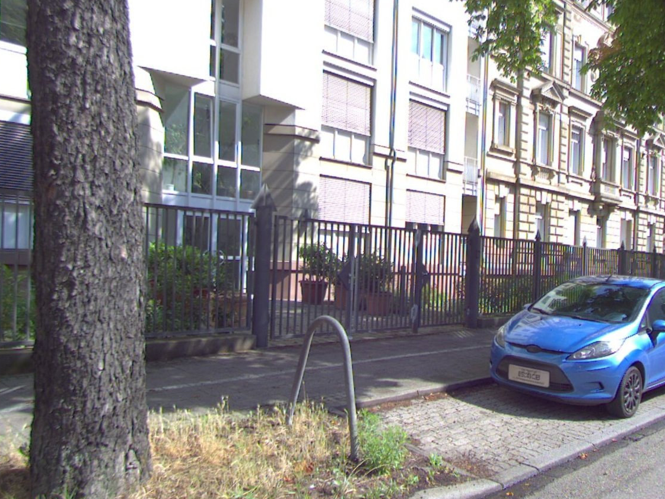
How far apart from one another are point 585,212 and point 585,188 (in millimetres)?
1089

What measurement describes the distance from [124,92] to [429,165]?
18.1m

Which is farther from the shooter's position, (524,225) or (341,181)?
(524,225)

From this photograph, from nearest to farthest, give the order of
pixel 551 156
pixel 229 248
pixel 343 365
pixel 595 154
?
pixel 343 365 → pixel 229 248 → pixel 551 156 → pixel 595 154

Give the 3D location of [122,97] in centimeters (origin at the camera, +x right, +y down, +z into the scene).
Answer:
(-114, -79, 330)

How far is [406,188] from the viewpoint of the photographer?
64.6ft

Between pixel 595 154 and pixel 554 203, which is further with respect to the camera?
pixel 595 154

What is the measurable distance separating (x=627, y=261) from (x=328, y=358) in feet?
43.6

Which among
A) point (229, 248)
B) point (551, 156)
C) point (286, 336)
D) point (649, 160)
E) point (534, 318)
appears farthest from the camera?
point (649, 160)

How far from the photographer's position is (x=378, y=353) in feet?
28.3

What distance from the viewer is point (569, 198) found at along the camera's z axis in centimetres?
2705

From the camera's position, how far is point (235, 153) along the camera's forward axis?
1610cm

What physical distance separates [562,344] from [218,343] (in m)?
4.61

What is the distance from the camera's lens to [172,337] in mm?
9337

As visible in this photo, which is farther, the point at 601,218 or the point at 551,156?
the point at 601,218

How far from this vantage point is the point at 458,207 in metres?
21.5

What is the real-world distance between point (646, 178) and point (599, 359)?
30855 millimetres

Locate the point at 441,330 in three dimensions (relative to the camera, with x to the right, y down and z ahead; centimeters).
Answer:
(218, 157, 1166)

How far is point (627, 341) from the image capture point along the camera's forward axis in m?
6.19

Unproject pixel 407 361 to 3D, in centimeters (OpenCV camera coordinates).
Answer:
(106, 150, 813)

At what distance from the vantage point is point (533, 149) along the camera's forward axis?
81.2 feet

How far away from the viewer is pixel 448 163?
21.1 m

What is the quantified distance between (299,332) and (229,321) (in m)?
1.16
